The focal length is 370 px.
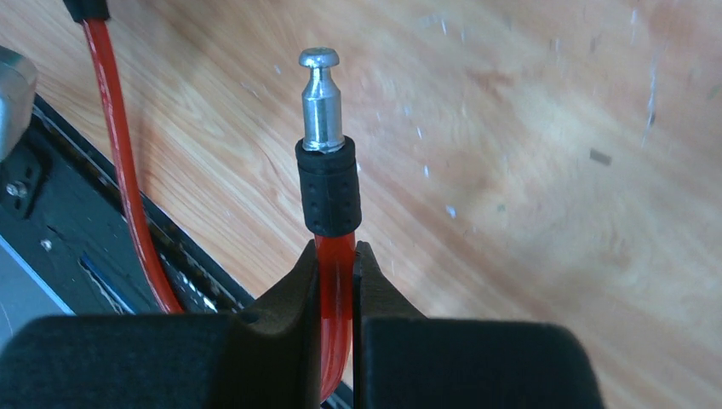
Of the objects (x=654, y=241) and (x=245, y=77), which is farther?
(x=245, y=77)

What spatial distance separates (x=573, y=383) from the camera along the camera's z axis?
0.030m

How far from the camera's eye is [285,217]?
0.783 ft

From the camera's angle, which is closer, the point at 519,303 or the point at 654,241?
the point at 654,241

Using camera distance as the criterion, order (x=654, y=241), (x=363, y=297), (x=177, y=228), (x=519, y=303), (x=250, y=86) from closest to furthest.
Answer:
1. (x=363, y=297)
2. (x=654, y=241)
3. (x=519, y=303)
4. (x=250, y=86)
5. (x=177, y=228)

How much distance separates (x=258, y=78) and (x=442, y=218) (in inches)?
5.53

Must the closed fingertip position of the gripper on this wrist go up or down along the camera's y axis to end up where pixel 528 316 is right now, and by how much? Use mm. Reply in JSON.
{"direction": "down", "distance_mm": 43}

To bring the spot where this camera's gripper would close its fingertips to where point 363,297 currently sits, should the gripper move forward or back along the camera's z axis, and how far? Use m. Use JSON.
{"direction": "back", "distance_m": 0.062}

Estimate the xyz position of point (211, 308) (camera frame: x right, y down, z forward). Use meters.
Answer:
(-0.111, 0.080, 0.276)

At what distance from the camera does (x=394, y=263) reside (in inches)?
8.61

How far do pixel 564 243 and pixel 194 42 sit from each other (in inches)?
9.94

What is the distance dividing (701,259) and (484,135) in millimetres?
114

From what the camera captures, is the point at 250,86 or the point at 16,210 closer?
the point at 250,86

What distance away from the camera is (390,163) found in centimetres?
20.9

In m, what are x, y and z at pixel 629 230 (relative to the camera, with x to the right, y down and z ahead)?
(0.131, 0.014, 0.175)

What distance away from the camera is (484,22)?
180mm

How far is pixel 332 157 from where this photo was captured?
0.099m

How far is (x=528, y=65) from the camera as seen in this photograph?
0.177m

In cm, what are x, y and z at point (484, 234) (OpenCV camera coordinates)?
(6.9, 1.8, 19.8)

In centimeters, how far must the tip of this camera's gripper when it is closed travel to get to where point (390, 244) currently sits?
7.3

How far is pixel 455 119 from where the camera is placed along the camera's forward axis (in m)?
0.193

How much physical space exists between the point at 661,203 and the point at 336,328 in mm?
194

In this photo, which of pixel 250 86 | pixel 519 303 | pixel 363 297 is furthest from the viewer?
pixel 250 86

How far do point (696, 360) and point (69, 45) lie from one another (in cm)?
44.1

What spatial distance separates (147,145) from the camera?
26.8 centimetres

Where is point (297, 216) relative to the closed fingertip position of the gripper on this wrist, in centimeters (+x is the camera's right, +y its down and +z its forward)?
(-3.3, -1.0, 8.7)

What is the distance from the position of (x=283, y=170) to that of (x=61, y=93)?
207mm
